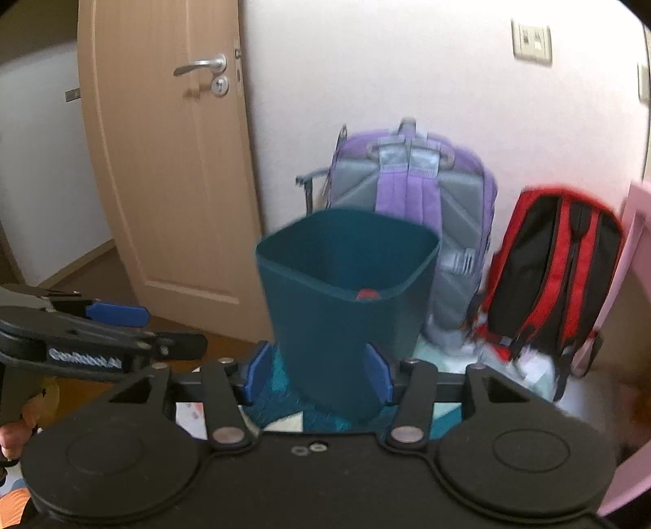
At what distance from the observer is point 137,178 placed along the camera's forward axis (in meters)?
0.885

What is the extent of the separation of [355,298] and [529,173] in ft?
1.591

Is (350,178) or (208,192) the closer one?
(350,178)

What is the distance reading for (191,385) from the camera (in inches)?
3.31

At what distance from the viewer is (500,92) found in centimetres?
43.4

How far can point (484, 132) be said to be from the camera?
0.498 metres

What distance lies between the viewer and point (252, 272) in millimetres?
952

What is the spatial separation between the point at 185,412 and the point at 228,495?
829 mm

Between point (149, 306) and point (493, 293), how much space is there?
1.391m

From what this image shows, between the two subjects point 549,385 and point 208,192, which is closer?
point 549,385

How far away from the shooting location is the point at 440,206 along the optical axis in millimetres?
441

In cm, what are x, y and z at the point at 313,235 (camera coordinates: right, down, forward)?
(-1.2, -6.6, 51.0)

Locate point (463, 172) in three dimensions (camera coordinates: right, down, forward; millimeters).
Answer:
(227, -161, 423)

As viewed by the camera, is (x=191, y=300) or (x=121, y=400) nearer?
(x=121, y=400)

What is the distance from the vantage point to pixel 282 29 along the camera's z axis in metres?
0.578

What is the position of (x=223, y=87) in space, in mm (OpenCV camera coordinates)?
(-244, -474, 633)

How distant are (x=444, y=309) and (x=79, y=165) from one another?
2.391 meters

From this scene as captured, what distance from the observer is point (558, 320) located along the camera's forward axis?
0.458 m

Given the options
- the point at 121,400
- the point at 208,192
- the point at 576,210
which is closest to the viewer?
the point at 121,400

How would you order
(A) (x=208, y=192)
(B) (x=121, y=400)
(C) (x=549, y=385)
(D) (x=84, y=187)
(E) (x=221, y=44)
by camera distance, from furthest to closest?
(D) (x=84, y=187), (A) (x=208, y=192), (E) (x=221, y=44), (C) (x=549, y=385), (B) (x=121, y=400)

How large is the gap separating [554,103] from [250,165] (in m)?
0.751

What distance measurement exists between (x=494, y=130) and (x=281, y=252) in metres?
0.481

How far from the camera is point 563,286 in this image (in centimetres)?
44.2
